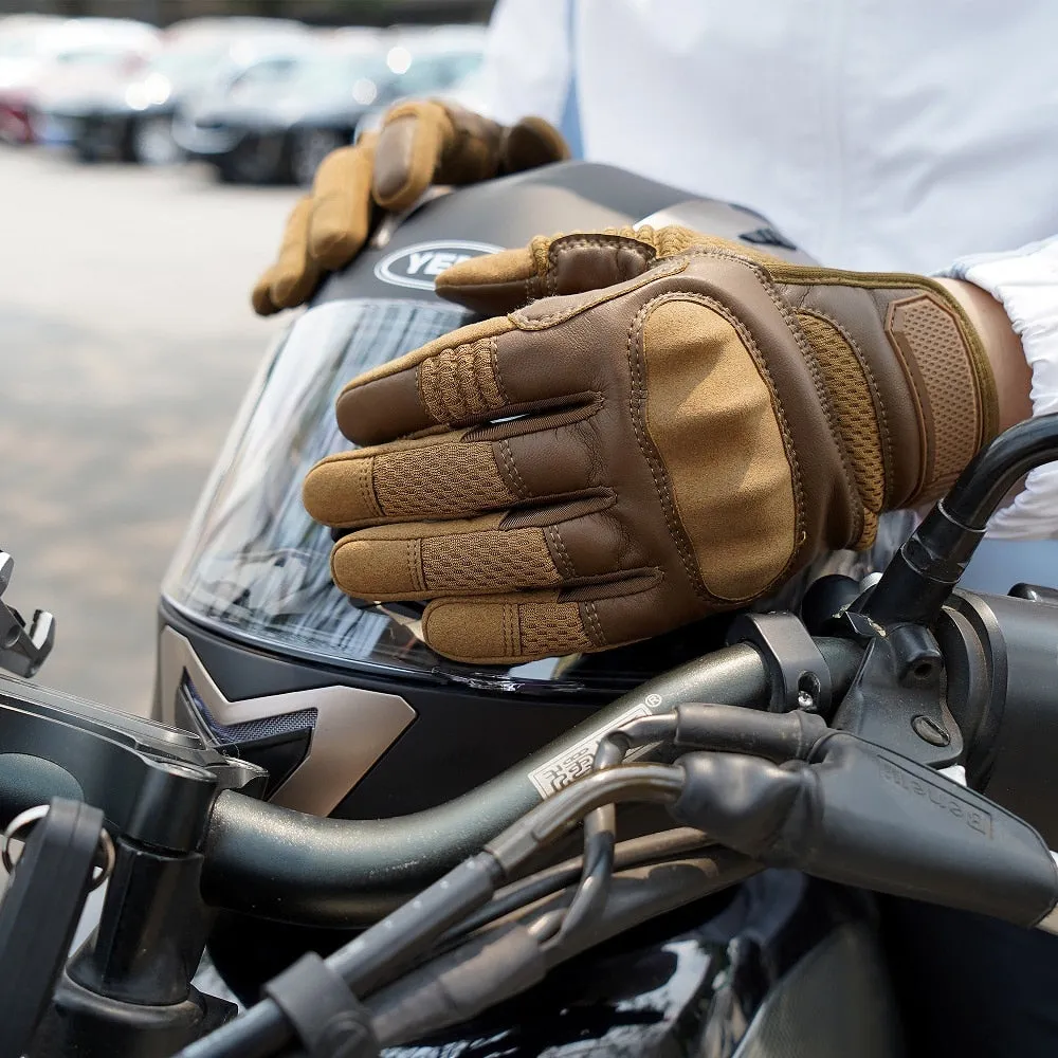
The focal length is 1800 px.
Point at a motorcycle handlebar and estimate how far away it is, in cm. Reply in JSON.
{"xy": [451, 830], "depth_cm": 53.2}
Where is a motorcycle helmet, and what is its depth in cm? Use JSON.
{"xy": [332, 644], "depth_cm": 62.7}
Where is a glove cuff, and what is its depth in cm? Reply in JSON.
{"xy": [895, 381], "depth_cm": 60.3}
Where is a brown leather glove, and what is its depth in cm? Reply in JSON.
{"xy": [642, 440], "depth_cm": 57.0}
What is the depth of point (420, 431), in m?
0.601
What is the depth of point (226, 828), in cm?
52.9
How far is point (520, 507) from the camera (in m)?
0.590
